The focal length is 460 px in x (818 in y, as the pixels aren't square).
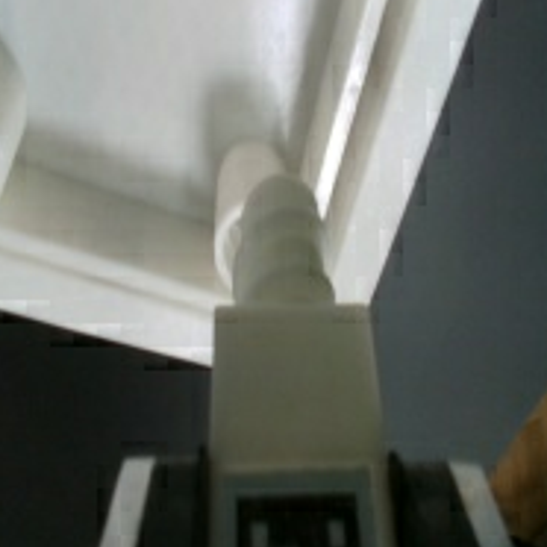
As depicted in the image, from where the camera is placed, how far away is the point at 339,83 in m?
0.176

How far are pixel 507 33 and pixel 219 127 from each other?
12.2 cm

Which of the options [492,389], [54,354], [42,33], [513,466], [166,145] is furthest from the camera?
[513,466]

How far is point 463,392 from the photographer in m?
0.292

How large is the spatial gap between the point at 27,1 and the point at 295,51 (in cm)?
10.3

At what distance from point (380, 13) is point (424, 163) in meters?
0.070

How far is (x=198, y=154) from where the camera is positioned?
0.668 feet

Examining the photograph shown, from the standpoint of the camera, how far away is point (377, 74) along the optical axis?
171 millimetres

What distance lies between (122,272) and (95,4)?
61mm

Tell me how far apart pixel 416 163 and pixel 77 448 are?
0.231 metres

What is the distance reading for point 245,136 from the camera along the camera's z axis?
0.657ft

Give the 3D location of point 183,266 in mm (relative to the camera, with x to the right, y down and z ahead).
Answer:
(-39, -2, 200)

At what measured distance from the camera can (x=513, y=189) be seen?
8.93 inches

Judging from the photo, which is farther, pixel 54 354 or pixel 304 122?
pixel 54 354

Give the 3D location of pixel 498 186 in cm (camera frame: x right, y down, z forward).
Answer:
(10.8, -2.4, 22.6)

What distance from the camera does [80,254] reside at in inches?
7.53

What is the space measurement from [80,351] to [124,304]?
0.237 feet

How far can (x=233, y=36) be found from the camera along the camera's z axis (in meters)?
0.182

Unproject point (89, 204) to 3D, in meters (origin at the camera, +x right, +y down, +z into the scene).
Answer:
(-0.079, -0.017, 0.198)

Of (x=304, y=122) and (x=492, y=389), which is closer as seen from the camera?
(x=304, y=122)

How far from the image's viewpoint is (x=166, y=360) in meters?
0.267

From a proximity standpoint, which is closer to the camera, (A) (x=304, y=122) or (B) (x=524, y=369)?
(A) (x=304, y=122)

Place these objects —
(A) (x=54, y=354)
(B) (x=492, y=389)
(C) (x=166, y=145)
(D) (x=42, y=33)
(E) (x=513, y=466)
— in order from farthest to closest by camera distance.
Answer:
(E) (x=513, y=466)
(B) (x=492, y=389)
(A) (x=54, y=354)
(C) (x=166, y=145)
(D) (x=42, y=33)
